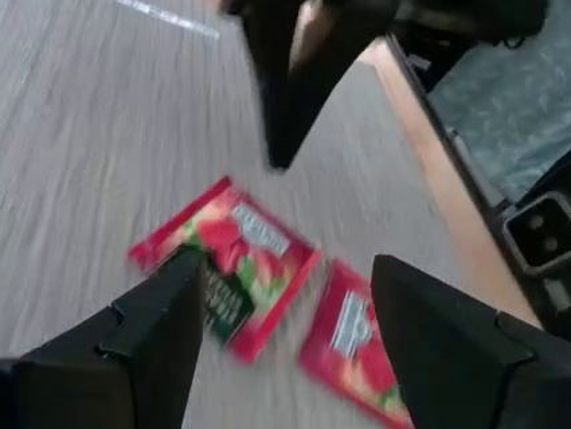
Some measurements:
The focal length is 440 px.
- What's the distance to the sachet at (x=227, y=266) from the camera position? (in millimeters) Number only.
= 197
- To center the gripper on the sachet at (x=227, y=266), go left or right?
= left
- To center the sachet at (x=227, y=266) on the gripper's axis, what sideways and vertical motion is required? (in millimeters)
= left by 25 and down by 40
